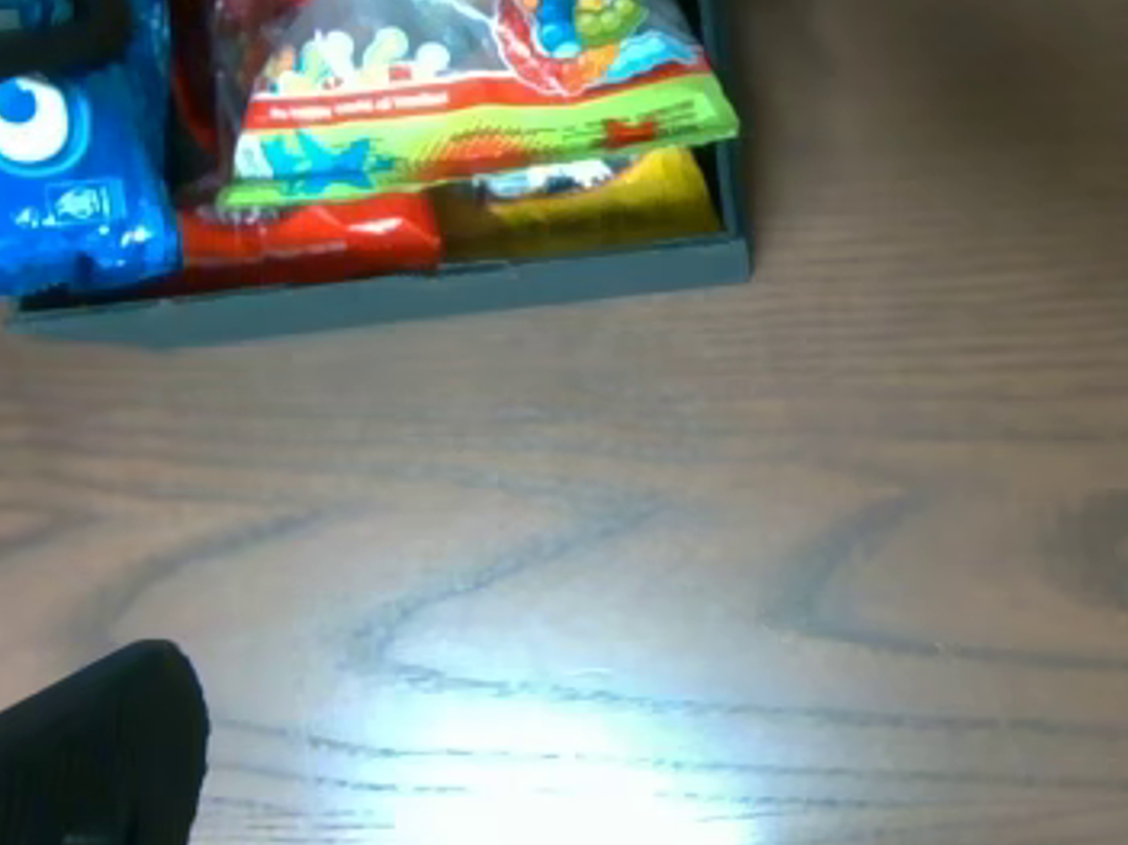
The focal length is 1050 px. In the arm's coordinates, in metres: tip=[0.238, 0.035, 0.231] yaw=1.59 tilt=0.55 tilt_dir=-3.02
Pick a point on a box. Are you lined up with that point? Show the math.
Box: at (114, 326)
Where the gripper would land: (744, 538)
Gap right in the picture ≈ -0.174 m
Gap up in the picture ≈ 0.061 m
Picture right, in the arm's axes = (cos(yaw), sin(yaw)) = (cos(1.59), sin(1.59)) = (-0.019, 1.000)
Picture up, in the arm's axes = (-sin(yaw), cos(yaw)) = (-1.000, -0.019)
Move = gap right × picture right + gap up × picture up = -0.174 × (-0.019, 1.000) + 0.061 × (-1.000, -0.019) = (-0.058, -0.175) m
Goal = tip + move = (0.238, 0.035) + (-0.058, -0.175) = (0.180, -0.140) m
Distance to move = √((-0.058)² + (-0.175)²) = 0.184 m
Lined up (within 0.02 m)? 0.184 ≥ 0.02, so no
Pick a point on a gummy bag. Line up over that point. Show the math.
Gummy bag: at (486, 53)
Where the gripper would land: (744, 538)
Gap right in the picture ≈ -0.061 m
Gap up in the picture ≈ 0.123 m
Picture right, in the arm's axes = (cos(yaw), sin(yaw)) = (cos(1.59), sin(1.59)) = (-0.019, 1.000)
Picture up, in the arm's axes = (-sin(yaw), cos(yaw)) = (-1.000, -0.019)
Move = gap right × picture right + gap up × picture up = -0.061 × (-0.019, 1.000) + 0.123 × (-1.000, -0.019) = (-0.122, -0.063) m
Goal = tip + move = (0.238, 0.035) + (-0.122, -0.063) = (0.116, -0.028) m
Distance to move = √((-0.122)² + (-0.063)²) = 0.137 m
Lined up already (within 0.02 m)? 0.137 ≥ 0.02, so no
